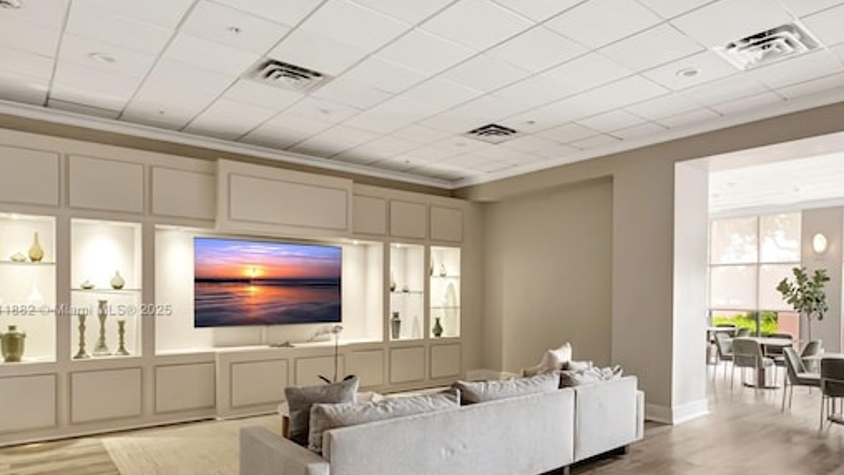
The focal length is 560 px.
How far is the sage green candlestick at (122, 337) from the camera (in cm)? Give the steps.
Opposite edges: (123, 319), (123, 355)
Real size ≈ 38.3 cm
Apparent size = 355 - 319 = 36 px
Depth = focal length · real size / apparent size = 560 · 38.3 / 36 = 595.8 cm
